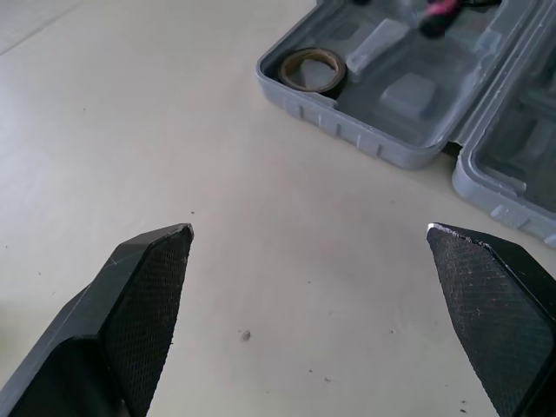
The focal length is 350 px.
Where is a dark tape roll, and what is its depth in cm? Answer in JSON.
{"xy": [327, 56], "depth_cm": 21.6}
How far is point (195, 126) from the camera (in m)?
0.208
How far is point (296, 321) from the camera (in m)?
0.152
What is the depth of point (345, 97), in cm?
20.6
